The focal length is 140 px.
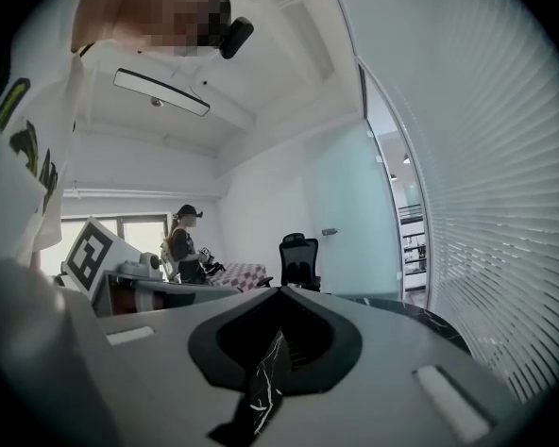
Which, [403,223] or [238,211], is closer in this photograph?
[403,223]

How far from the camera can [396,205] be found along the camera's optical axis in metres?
1.377

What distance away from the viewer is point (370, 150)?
146.3 cm

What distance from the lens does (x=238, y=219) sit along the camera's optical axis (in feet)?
8.962

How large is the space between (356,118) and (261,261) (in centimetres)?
268.6

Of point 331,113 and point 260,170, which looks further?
point 260,170

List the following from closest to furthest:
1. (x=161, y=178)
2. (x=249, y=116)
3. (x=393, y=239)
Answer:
(x=393, y=239), (x=161, y=178), (x=249, y=116)

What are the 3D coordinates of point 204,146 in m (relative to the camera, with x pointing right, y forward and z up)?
(-1.771, 2.856, 1.794)

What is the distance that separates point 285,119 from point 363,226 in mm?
2082

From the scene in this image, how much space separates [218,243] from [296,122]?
9.350 ft

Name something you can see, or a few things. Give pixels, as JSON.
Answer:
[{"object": "dark cap", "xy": [186, 209]}]

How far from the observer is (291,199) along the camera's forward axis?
82.15 inches

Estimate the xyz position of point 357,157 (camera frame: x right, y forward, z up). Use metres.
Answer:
(0.987, 1.556, 0.839)

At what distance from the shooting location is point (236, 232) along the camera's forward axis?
277.8cm

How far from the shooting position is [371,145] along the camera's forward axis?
1448mm

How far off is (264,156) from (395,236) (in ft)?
7.524

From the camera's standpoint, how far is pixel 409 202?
207.3 cm

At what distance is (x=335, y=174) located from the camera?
5.639ft
